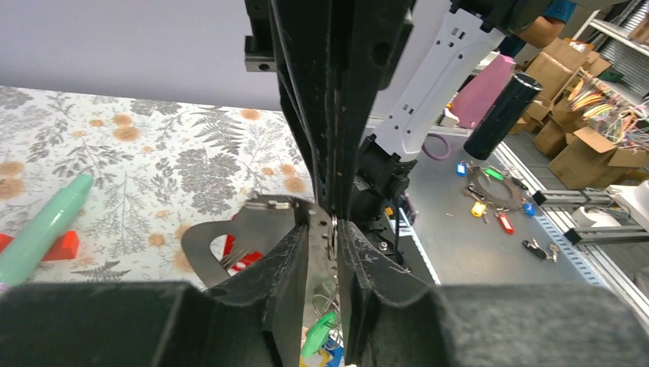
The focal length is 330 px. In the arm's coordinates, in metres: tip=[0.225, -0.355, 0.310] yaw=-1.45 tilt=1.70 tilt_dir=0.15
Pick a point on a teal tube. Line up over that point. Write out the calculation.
Teal tube: pixel (21, 256)
Going straight down, the gripper lands at: (321, 228)
Offset right in the picture ≈ -0.274 m
Offset up in the picture ≈ 0.112 m (measured in the arm's xy plane; from this camera angle, the point appears below the landing spot)
Picture right, in the arm's axes = (cos(yaw), sin(yaw)) = (cos(-1.45), sin(-1.45)) = (0.121, -0.993)
Picture up, in the arm's axes = (-sin(yaw), cos(yaw)) = (0.993, 0.121)
Move = offset right · picture right + offset up · picture up = -0.274 · (0.121, -0.993) + 0.112 · (0.993, 0.121) = (0.078, 0.286) m
New position = tip + move = (0.225, -0.355) + (0.078, 0.286) = (0.303, -0.069) m
Length of the move = √(0.078² + 0.286²) = 0.296 m
Lined up before moving (within 0.02 m)? 0.296 ≥ 0.02, so no
